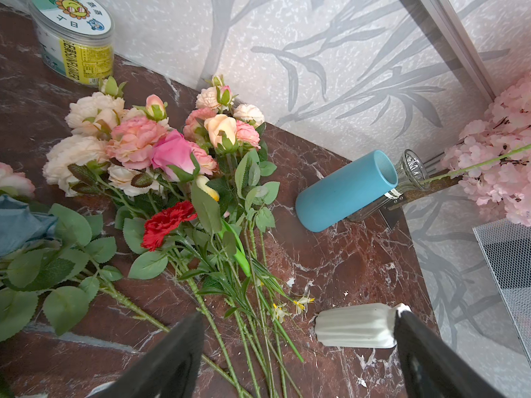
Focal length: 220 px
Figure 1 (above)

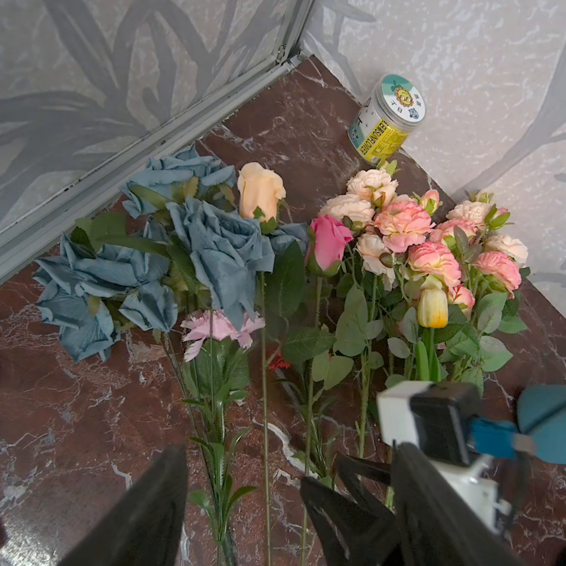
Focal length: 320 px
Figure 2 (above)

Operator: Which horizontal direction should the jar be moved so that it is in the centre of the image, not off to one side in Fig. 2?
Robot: left
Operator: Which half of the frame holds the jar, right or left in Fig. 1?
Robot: left
